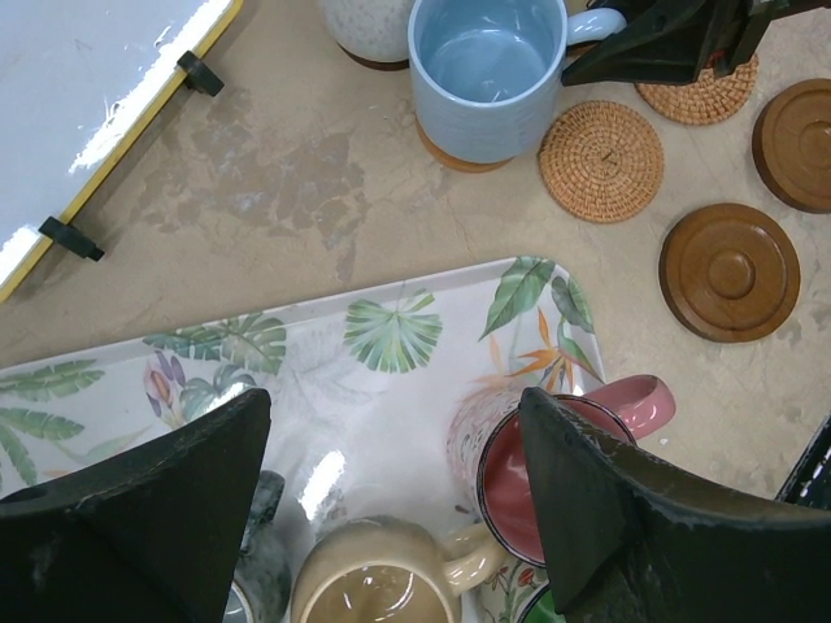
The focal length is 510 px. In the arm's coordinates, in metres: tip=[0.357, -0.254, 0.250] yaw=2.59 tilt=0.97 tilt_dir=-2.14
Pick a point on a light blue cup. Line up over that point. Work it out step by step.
Light blue cup: at (486, 57)
Where the gripper would land: (397, 391)
Offset right in the image ≈ 0.062 m
Offset up in the image ≈ 0.234 m
Image right, in the arm's axes = (cos(yaw), sin(yaw)) = (cos(2.59), sin(2.59)) = (-0.852, 0.524)
Image up, in the arm's axes = (-sin(yaw), cos(yaw)) = (-0.524, -0.852)
Move = offset right × image right + offset up × image up = 0.062 × (-0.852, 0.524) + 0.234 × (-0.524, -0.852) = (-0.175, -0.167) m
Target = tip + move = (0.357, -0.254) + (-0.175, -0.167) = (0.182, -0.421) m
Distance to move = √((-0.175)² + (-0.167)²) = 0.242 m
Lined up already (within 0.02 m)? 0.242 ≥ 0.02, so no
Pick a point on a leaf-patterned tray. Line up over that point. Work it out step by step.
Leaf-patterned tray: at (368, 370)
Where the gripper would land: (397, 391)
Offset right in the image ≈ -0.022 m
Offset up in the image ≈ 0.016 m
Image right, in the arm's axes = (cos(yaw), sin(yaw)) = (cos(2.59), sin(2.59)) = (-0.852, 0.524)
Image up, in the arm's axes = (-sin(yaw), cos(yaw)) = (-0.524, -0.852)
Move = offset right × image right + offset up × image up = -0.022 × (-0.852, 0.524) + 0.016 × (-0.524, -0.852) = (0.010, -0.025) m
Target = tip + move = (0.357, -0.254) + (0.010, -0.025) = (0.367, -0.279) m
Distance to move = √(0.010² + (-0.025)²) = 0.027 m
Lined up already (within 0.02 m)? 0.027 ≥ 0.02, so no
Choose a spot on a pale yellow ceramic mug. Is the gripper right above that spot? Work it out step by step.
Pale yellow ceramic mug: at (387, 583)
Where the gripper would land: (397, 391)
Offset right in the image ≈ -0.006 m
Offset up in the image ≈ -0.125 m
Image right, in the arm's axes = (cos(yaw), sin(yaw)) = (cos(2.59), sin(2.59)) = (-0.852, 0.524)
Image up, in the arm's axes = (-sin(yaw), cos(yaw)) = (-0.524, -0.852)
Move = offset right × image right + offset up × image up = -0.006 × (-0.852, 0.524) + (-0.125) × (-0.524, -0.852) = (0.071, 0.103) m
Target = tip + move = (0.357, -0.254) + (0.071, 0.103) = (0.428, -0.151) m
Distance to move = √(0.071² + 0.103²) = 0.125 m
Lined up (within 0.02 m)? 0.125 ≥ 0.02, so no
